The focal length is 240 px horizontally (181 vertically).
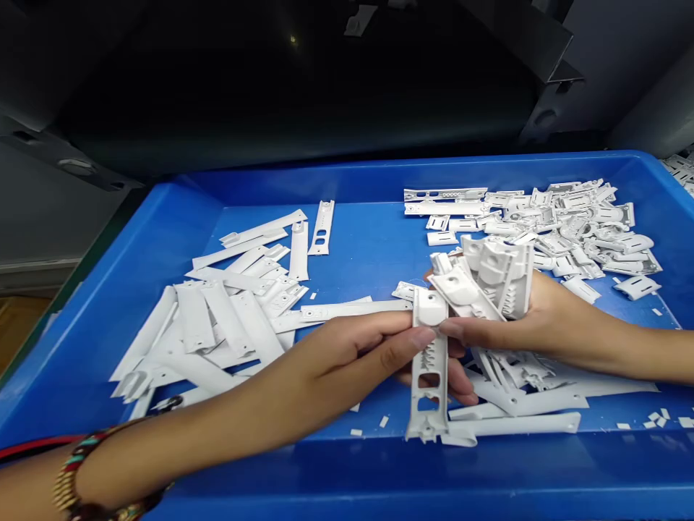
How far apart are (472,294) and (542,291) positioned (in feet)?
0.145

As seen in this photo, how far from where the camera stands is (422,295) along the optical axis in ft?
0.401

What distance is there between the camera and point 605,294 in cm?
19.5

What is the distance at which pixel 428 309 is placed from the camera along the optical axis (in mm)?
120

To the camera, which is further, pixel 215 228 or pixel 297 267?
pixel 215 228

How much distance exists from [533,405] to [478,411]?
0.142 ft

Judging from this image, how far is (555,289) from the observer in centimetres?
10.9

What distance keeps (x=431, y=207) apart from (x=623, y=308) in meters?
0.257

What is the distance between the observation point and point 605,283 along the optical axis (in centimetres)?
19.9

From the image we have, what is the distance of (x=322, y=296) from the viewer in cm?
27.8

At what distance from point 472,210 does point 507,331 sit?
0.766 feet

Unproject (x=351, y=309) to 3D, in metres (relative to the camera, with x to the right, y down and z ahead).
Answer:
(0.006, 0.064, 0.237)

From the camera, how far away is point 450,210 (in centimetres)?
28.0

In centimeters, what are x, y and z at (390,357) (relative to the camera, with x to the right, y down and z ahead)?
(2.1, 6.1, 11.1)

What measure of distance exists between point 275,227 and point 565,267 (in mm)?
354

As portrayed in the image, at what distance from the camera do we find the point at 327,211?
0.338m

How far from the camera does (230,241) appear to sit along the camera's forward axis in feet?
1.129

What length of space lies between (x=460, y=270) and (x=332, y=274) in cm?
19.4

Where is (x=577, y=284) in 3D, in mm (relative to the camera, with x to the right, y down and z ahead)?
(235, 34, 193)
